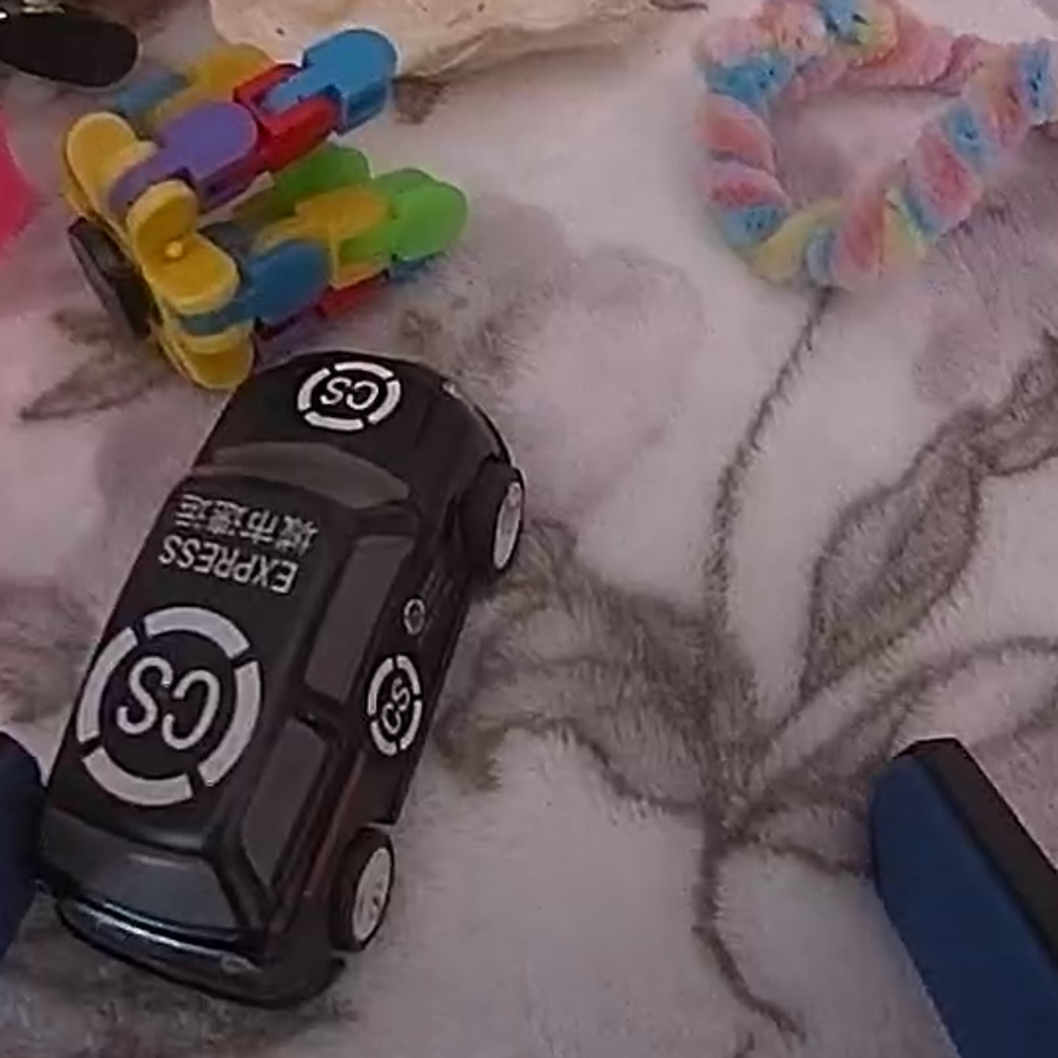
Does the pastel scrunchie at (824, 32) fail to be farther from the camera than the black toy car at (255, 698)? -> No.
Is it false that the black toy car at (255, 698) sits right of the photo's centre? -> Yes.
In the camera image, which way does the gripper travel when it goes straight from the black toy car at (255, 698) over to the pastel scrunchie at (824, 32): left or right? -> Right.
